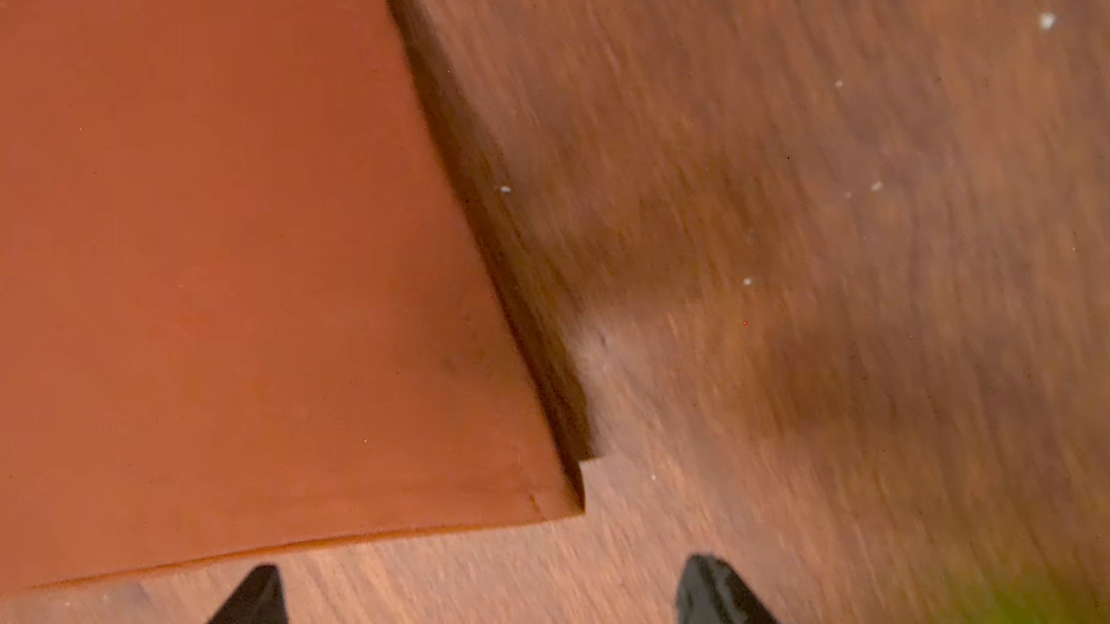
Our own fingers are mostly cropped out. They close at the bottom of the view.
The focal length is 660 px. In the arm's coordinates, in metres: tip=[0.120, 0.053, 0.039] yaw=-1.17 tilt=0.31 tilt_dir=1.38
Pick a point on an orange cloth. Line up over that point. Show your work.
Orange cloth: at (36, 296)
Spot straight below the gripper: (555, 464)
Offset right in the image ~ -0.119 m
Offset up in the image ~ 0.019 m
Image right, in the arm's axes = (cos(yaw), sin(yaw)) = (cos(-1.17), sin(-1.17)) = (0.390, -0.921)
Image up, in the arm's axes = (-sin(yaw), cos(yaw)) = (0.921, 0.390)
Move = offset right * image right + offset up * image up = -0.119 * (0.390, -0.921) + 0.019 * (0.921, 0.390) = (-0.029, 0.117) m
Goal = tip + move = (0.120, 0.053) + (-0.029, 0.117) = (0.091, 0.170) m
Distance to move = sqrt((-0.029)**2 + 0.117**2) = 0.121 m
Lined up before moving (within 0.02 m)? 0.121 >= 0.02, so no
